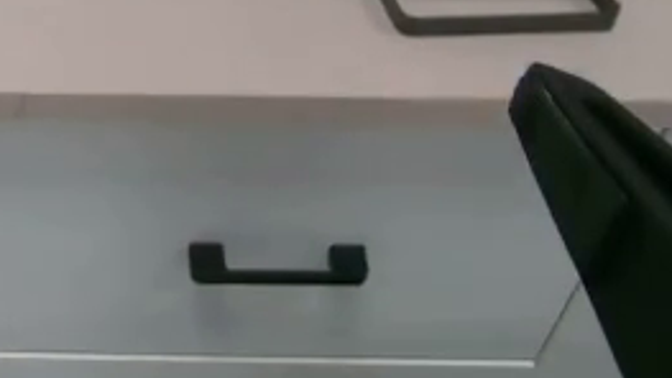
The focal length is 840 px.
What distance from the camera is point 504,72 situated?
0.416m

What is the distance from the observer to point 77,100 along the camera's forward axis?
1.167ft

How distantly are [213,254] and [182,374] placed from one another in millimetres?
125

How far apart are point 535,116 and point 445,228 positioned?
34.7cm

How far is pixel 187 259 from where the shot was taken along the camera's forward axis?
18.23 inches

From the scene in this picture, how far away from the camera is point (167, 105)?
1.206 ft

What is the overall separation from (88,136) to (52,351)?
0.184 m

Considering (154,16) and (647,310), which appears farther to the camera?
(154,16)

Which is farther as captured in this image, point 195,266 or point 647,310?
point 195,266

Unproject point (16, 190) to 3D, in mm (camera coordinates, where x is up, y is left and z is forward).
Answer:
(-1, 162, 404)

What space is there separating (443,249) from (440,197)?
42 millimetres

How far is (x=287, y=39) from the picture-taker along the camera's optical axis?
1.340 ft

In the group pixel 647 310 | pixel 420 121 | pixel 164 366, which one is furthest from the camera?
pixel 164 366

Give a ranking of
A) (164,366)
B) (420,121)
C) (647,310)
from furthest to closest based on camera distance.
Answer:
(164,366)
(420,121)
(647,310)

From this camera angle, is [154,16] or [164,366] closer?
[154,16]

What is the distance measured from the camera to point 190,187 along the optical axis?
424 mm

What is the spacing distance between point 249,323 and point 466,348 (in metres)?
0.144

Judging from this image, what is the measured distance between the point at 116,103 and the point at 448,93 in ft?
0.493

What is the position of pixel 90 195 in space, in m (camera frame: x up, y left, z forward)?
(-0.004, 0.125, 0.415)

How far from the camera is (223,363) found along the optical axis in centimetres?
53.9

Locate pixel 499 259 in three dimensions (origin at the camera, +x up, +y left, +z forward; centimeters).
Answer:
(-3.9, -8.8, 50.6)

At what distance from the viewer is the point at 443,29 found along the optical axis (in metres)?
0.427

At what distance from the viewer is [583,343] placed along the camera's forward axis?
58.4 cm
